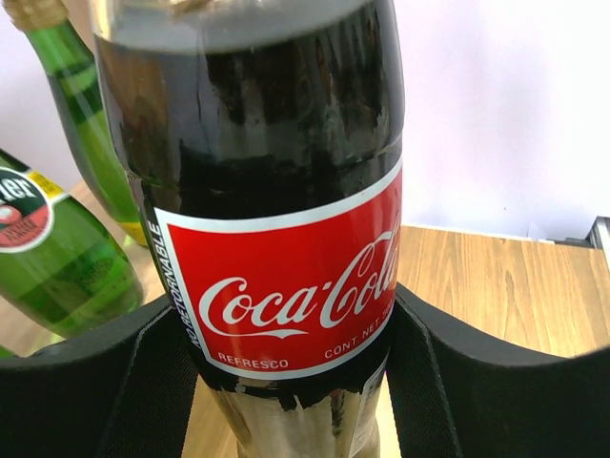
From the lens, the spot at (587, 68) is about 40.4cm away.
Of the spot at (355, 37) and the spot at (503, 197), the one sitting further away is the spot at (503, 197).
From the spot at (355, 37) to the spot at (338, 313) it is 5.3cm.
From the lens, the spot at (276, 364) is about 8.4cm away.
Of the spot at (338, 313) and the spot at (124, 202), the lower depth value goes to the spot at (338, 313).
